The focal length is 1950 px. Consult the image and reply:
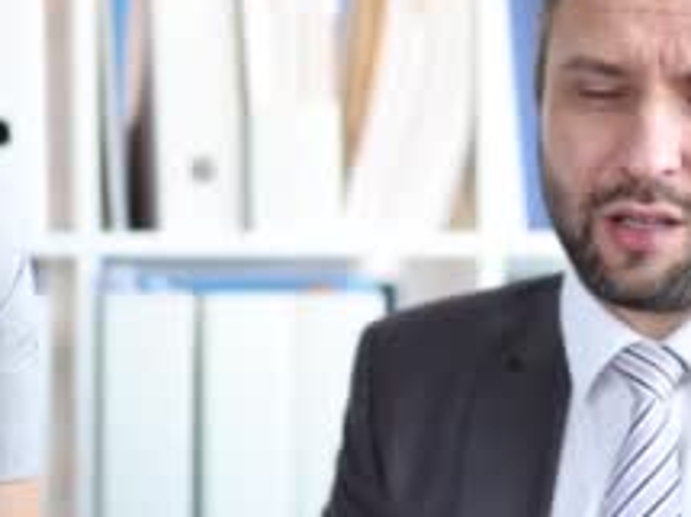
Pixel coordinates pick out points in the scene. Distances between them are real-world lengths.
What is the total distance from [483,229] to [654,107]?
2.02 feet

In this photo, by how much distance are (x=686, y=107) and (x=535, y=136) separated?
565mm

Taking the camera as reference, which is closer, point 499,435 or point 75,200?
point 499,435

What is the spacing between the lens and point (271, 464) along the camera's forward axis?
216cm

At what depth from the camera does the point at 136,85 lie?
2254 millimetres

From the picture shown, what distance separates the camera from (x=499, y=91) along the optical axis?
2240 mm

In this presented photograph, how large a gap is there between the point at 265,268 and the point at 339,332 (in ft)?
0.85

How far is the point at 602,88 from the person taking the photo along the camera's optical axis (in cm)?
165

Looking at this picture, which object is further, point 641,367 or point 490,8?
point 490,8

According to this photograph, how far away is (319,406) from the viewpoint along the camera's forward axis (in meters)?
2.18

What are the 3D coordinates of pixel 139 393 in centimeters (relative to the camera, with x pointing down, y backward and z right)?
(15, -214, -23)

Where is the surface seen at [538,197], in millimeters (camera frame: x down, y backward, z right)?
(-70, -2251, 222)

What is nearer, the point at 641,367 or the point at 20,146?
the point at 641,367

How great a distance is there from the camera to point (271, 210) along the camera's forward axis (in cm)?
219

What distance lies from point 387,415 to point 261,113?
0.57 m

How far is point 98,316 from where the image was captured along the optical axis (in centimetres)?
216

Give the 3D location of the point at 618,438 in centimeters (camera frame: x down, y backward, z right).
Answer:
(15, -161, 23)

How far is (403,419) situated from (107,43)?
2.35 feet

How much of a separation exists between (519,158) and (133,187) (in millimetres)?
450

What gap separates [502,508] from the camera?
1.61 meters

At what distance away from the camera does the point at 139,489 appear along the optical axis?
2.15m
